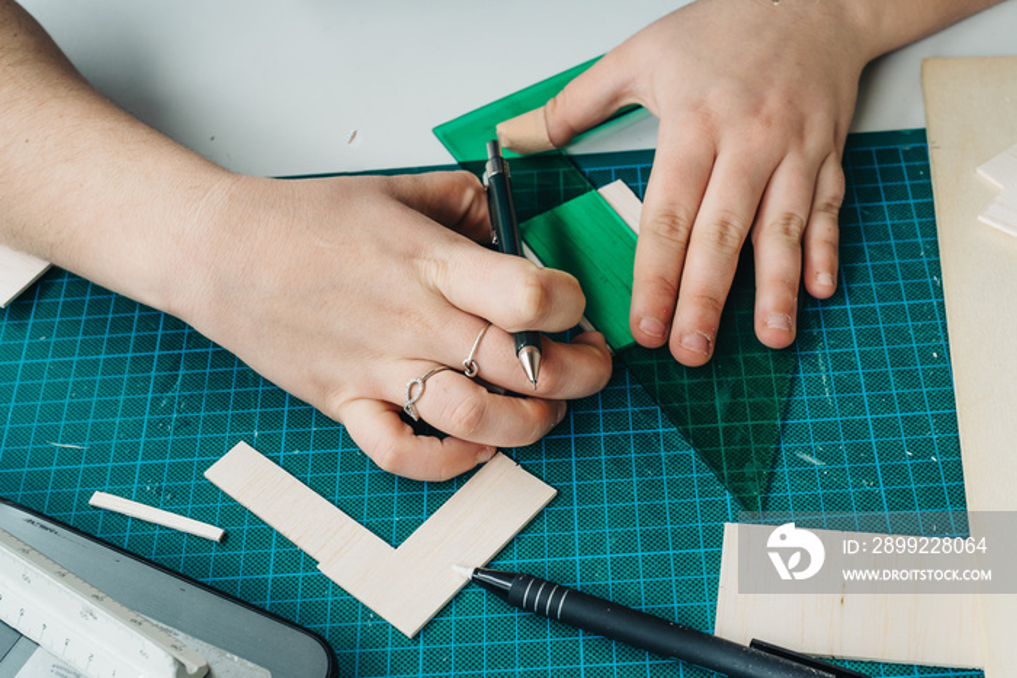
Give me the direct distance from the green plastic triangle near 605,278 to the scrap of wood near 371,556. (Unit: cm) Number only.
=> 14.5
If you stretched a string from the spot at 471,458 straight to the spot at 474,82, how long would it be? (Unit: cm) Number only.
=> 19.1
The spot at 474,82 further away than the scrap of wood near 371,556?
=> yep
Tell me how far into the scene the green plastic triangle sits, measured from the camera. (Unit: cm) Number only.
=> 43.8
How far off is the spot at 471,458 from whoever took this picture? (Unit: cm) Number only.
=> 40.4
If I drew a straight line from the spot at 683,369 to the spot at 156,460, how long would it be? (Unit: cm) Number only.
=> 21.0
